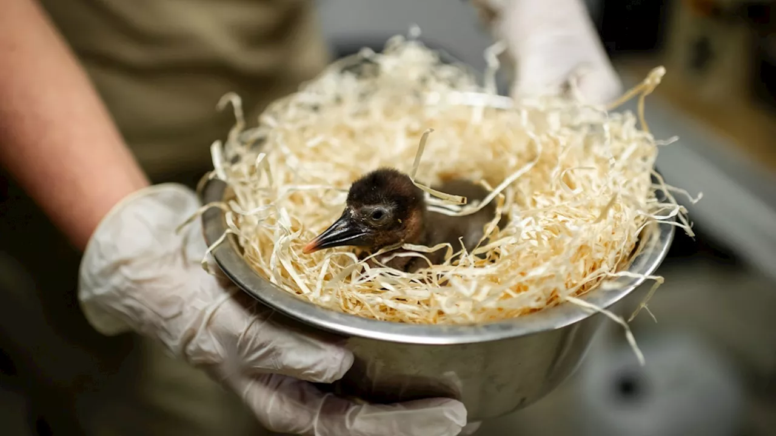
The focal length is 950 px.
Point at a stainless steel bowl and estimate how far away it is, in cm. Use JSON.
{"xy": [448, 350], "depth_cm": 38.2}
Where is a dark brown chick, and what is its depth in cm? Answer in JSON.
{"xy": [404, 220], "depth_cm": 46.0}
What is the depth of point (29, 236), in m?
0.63
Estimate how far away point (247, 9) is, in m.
0.66
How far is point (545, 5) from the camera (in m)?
0.59
